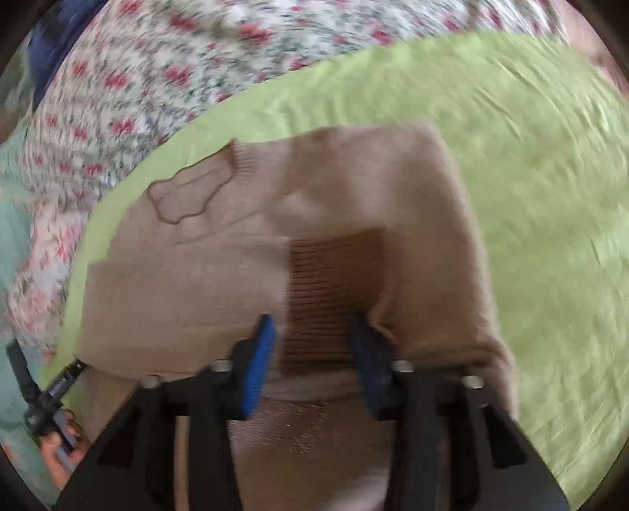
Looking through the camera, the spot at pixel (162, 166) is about 33.3 cm away.
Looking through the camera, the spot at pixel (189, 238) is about 20.6 cm away.
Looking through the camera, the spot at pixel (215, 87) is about 29.9 cm away.
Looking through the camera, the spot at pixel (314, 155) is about 19.1 cm away.
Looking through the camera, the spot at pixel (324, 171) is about 18.0 cm away.
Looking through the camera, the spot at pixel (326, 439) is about 11.2 cm away.
